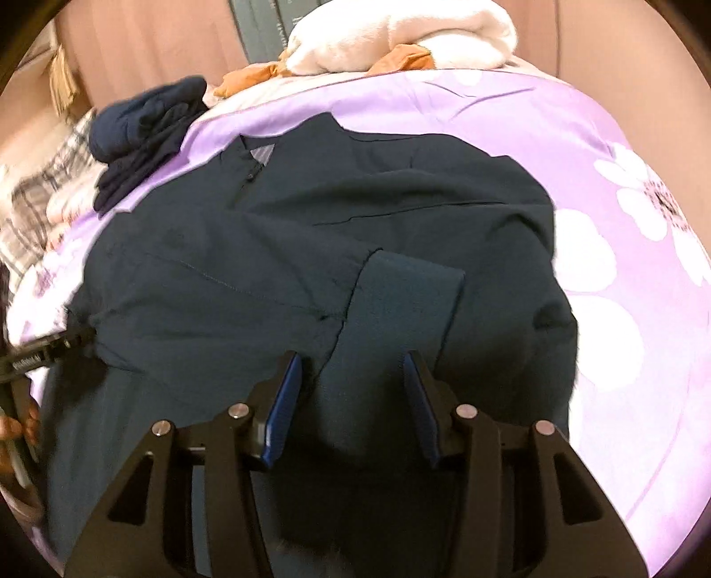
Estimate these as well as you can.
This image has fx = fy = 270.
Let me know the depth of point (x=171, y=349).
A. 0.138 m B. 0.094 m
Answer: A. 0.138 m
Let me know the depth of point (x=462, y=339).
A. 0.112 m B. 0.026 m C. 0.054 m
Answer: A. 0.112 m
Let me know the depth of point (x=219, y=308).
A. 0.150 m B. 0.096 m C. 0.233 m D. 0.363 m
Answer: A. 0.150 m
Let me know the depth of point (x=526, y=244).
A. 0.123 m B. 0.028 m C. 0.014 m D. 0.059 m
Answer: A. 0.123 m
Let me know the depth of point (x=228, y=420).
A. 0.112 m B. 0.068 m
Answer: B. 0.068 m
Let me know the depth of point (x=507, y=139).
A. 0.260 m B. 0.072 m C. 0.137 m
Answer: A. 0.260 m
